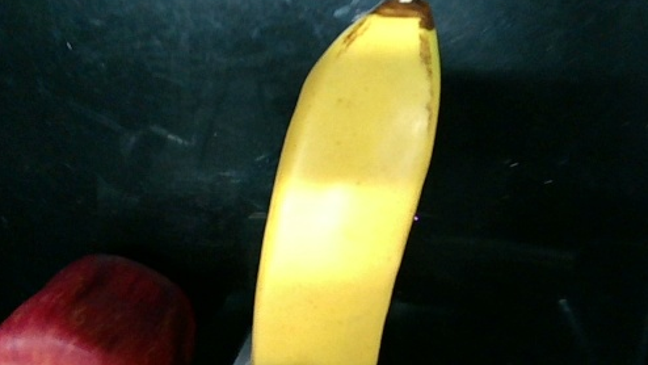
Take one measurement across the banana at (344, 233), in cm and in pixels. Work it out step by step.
Actual size ≈ 3.2 cm
Endpoints: (268, 217), (403, 247)
Apparent size = √((403 − 268)² + (247 − 217)²) = 138 px
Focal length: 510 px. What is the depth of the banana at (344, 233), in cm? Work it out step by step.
Distance from the camera = focal length × actual size / apparent size = 510 × 3.2 / 138 = 11.8 cm
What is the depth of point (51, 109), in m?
0.20
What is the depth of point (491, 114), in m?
0.19
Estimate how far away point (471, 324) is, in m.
0.22
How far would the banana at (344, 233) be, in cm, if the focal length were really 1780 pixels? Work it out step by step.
Distance from the camera = focal length × actual size / apparent size = 1780 × 3.2 / 138 = 41.3 cm
